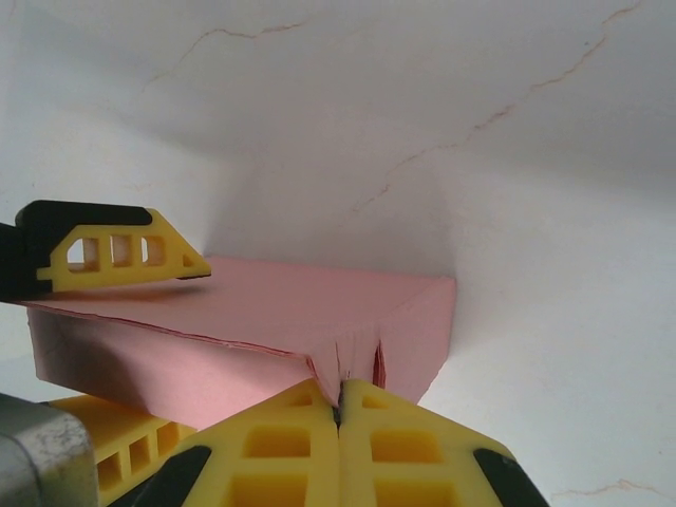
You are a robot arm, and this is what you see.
1. Tell me the distance between pixel (261,269) and pixel (48,77). (Unit: centimetres)
That's roughly 27.2 centimeters.
2. Tell me the distance between pixel (299,52) and pixel (344,180). (Unit: centimetres)
That's roughly 7.9 centimeters.
3. Tell me the distance between pixel (564,218) and pixel (599,29). (Unit: centimetres)
That's roughly 8.0 centimeters.
4. Pixel (368,405) or pixel (48,77), farther from camera?
Pixel (48,77), by depth.
5. Pixel (344,180) and pixel (564,218): which one is nearer to the camera?
Pixel (564,218) is in front.
6. How much more depth does pixel (299,52) have than pixel (599,29) in centimetres?
Around 6.0 centimeters, I think.
7. distance camera pixel (261,269)
(Unit: centimetres)
It's roughly 21.0 centimeters from the lens.
